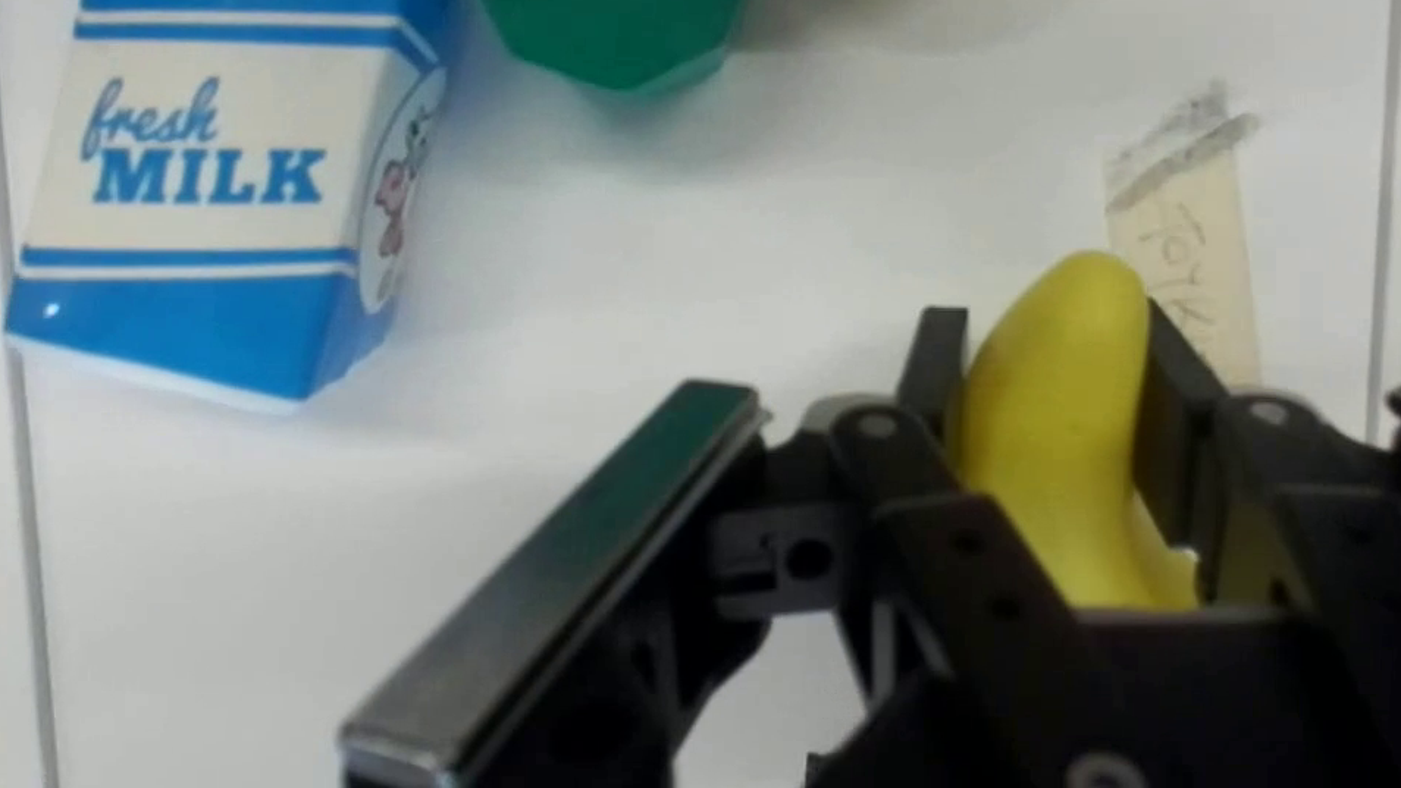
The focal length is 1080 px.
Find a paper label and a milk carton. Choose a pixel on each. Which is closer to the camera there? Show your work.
Paper label: pixel (1190, 251), depth ≈ 19.7 cm
Milk carton: pixel (223, 115), depth ≈ 14.0 cm
Compare the depths: 14.0 < 19.7
Closer to the camera: milk carton
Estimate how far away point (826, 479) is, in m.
0.116
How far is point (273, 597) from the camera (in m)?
0.190
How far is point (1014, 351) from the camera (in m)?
0.146
